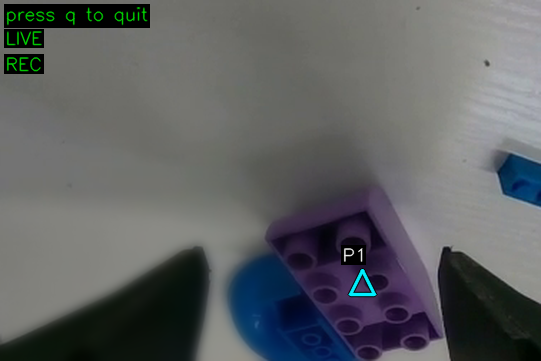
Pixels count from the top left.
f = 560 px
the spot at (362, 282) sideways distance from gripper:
right 12 millimetres
